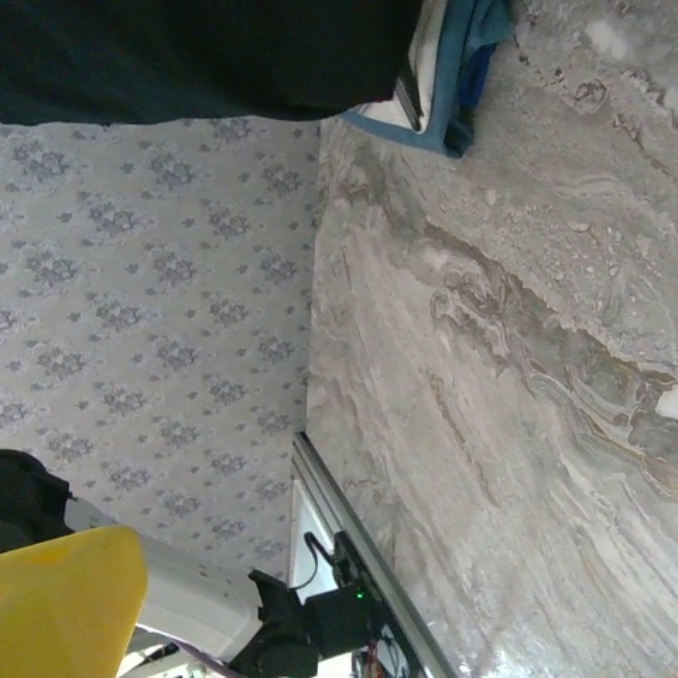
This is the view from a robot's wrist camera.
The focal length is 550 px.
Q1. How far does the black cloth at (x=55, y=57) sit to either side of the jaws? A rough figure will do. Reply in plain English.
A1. The lateral offset of the black cloth at (x=55, y=57) from the gripper fingertips is 188mm to the left.

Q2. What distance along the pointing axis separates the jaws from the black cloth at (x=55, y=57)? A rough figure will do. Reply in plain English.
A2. Projected onto the approach axis, the distance from the fingertips to the black cloth at (x=55, y=57) comes to 258mm.

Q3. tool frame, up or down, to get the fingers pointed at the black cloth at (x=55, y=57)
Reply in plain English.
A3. To aim directly at the black cloth at (x=55, y=57), the end effector must shift, in its own frame, up.

